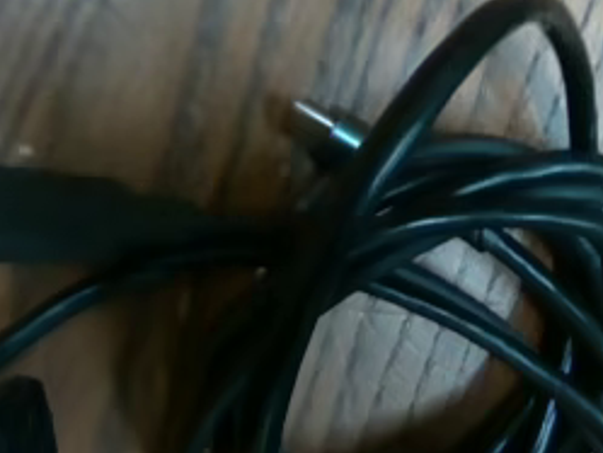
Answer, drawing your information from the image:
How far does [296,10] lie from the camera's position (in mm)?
135

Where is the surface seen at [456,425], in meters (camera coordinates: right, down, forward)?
(0.032, 0.041, 0.163)

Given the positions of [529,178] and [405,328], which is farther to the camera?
[405,328]

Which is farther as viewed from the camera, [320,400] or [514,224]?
[320,400]

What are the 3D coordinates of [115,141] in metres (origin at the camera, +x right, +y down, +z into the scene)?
(-0.030, -0.014, 0.136)

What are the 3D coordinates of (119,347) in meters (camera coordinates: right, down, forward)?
(-0.030, 0.020, 0.146)

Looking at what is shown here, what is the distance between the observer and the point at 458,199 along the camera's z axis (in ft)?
0.41

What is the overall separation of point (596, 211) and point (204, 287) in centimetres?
7.0

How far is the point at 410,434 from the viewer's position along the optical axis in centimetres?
16.2

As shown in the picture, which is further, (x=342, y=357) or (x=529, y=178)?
(x=342, y=357)

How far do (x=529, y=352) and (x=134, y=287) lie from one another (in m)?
0.07

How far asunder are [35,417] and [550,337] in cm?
9.6

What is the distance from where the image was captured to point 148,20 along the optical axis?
13.2 cm

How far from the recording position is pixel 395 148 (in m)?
0.12

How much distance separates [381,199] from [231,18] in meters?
0.04

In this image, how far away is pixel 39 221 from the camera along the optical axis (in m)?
0.13

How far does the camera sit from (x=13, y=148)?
0.13 meters

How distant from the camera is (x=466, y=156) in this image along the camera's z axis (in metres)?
0.13

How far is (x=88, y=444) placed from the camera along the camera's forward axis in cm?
15.0

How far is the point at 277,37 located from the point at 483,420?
88mm
